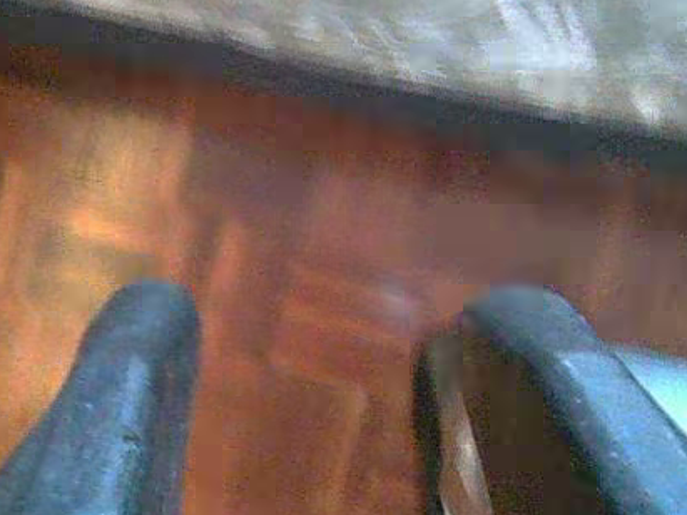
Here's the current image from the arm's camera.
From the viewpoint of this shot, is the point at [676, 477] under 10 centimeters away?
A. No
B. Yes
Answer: B.
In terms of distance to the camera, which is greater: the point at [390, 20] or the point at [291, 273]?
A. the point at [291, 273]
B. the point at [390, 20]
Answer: A.
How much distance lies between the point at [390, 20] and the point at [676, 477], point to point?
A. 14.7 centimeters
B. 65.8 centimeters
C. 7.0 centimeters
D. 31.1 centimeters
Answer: D.
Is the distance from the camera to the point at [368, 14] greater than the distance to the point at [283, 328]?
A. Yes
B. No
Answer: B.
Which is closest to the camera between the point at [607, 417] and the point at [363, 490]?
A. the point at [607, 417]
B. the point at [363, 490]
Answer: A.
